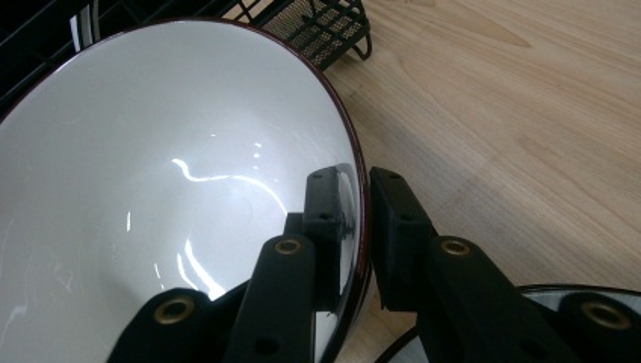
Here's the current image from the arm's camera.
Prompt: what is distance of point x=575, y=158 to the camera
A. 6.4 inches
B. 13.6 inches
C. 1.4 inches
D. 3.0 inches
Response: A

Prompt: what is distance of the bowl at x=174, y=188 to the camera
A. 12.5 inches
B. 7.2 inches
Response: B

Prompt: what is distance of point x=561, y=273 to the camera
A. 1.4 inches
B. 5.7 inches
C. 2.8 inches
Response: B

